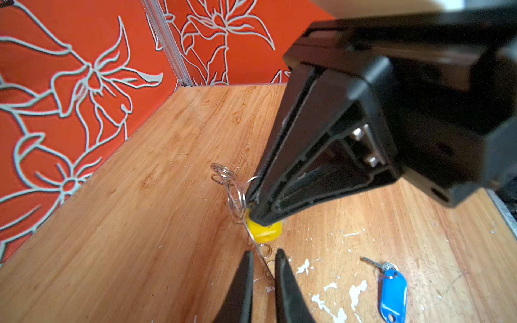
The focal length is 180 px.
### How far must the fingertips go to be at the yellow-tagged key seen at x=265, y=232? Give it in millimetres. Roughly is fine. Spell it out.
twenty-two millimetres

